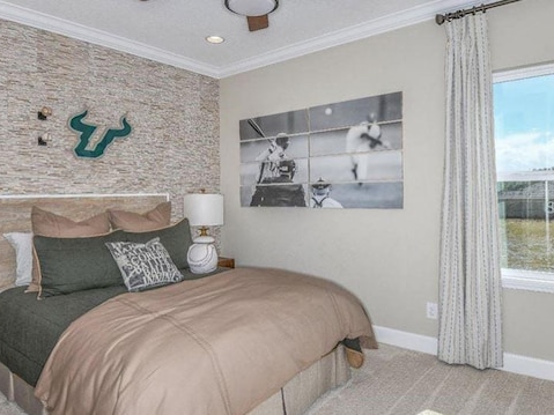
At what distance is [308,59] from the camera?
387 centimetres

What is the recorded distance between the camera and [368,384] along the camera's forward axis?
274 cm

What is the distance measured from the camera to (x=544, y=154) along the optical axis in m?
2.97

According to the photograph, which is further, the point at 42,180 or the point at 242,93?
the point at 242,93

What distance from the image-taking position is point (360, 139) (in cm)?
356

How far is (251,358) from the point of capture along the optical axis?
6.07ft

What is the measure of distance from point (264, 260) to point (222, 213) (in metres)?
0.67

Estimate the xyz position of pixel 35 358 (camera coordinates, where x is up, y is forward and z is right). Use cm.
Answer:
(-81, 207, -129)

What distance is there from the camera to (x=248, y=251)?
14.4ft

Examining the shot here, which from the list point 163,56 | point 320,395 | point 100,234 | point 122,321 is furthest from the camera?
point 163,56

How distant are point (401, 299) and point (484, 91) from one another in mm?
1706

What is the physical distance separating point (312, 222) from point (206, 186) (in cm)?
135

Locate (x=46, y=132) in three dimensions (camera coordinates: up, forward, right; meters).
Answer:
(0.60, 3.10, -1.84)

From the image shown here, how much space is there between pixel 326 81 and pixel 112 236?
233 centimetres

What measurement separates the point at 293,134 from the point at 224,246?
1.53 metres

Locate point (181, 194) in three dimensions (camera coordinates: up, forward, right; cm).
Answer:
(14, 422, -103)

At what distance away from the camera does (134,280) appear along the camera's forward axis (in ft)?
8.63

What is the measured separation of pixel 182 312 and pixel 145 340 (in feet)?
1.11

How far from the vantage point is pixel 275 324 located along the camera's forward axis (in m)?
2.10

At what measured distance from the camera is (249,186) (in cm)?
435

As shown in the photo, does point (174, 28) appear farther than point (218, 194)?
No

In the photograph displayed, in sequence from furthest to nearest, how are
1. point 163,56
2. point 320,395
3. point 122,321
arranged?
point 163,56, point 320,395, point 122,321
